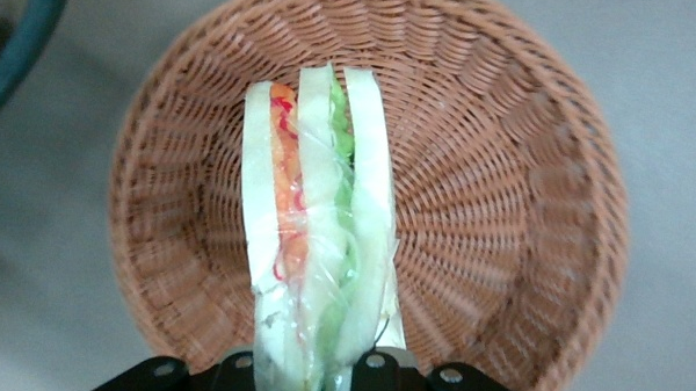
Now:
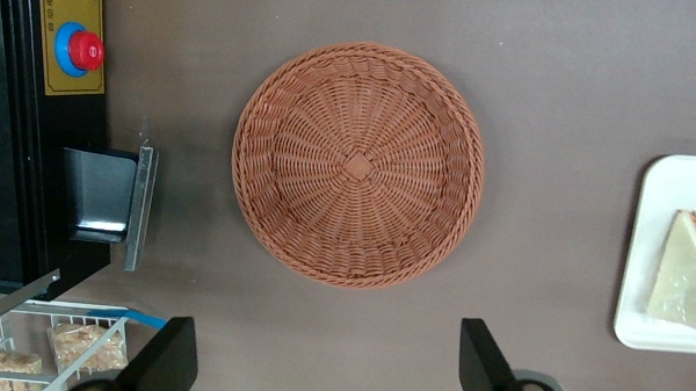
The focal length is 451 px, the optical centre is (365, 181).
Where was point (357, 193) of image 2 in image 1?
hidden
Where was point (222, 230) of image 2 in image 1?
[77, 220]
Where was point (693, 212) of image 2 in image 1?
out of view
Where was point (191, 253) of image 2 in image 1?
[8, 234]
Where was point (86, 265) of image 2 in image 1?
out of view
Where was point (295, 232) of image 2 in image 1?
[195, 287]
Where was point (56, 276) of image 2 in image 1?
out of view
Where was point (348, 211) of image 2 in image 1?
hidden
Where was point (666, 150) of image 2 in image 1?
out of view
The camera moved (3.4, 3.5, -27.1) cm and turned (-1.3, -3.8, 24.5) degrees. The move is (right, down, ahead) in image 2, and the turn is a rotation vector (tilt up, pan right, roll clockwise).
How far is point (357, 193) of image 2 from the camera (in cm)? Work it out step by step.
Match in image 1: hidden, so can't triangulate
Depth ≈ 57.1 cm
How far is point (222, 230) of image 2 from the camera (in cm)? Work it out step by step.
Match in image 1: (77, 220)
Lens distortion: small
Without the rotation = (77, 220) rotated by (1.3, 3.8, -24.5) degrees = (155, 314)
Parallax in y = 314 − 230 = 84 px
Pixels from centre = 314 − 181 = 133 px
Depth = (focal length × move down − pixels from centre × move ahead) / parallax = (451 × 3.5 − 133 × (-27.1)) / 84 = (1578.5 − (-3604.3)) / 84 = 5182.8 / 84 = 61.7 cm
